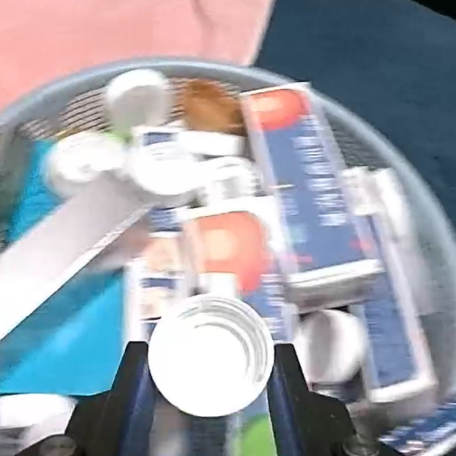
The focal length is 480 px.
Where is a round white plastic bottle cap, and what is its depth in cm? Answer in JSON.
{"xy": [211, 352], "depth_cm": 12.2}
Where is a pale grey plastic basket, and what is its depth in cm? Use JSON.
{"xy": [68, 105], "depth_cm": 24.0}
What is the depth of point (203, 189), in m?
0.21
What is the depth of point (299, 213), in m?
0.19
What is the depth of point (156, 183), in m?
0.20
